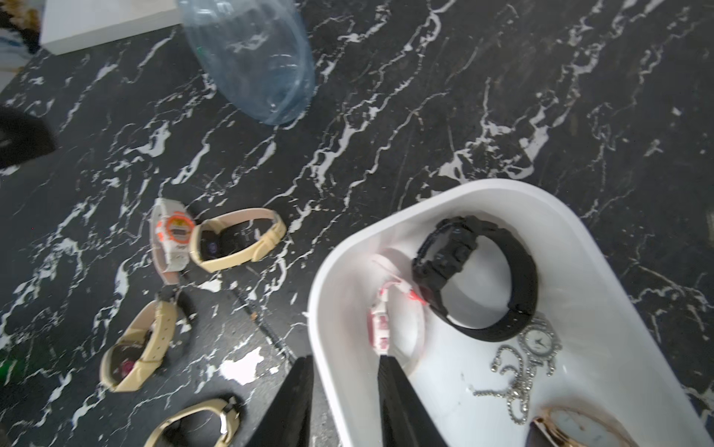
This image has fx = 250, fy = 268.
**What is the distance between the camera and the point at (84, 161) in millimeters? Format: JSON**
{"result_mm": 276}

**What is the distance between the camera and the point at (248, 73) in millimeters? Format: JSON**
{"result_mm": 198}

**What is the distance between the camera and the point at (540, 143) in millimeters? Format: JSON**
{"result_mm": 212}

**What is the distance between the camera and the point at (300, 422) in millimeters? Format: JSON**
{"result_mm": 64}

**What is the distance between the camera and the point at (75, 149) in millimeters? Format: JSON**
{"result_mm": 281}

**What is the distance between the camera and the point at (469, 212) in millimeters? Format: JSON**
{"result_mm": 177}

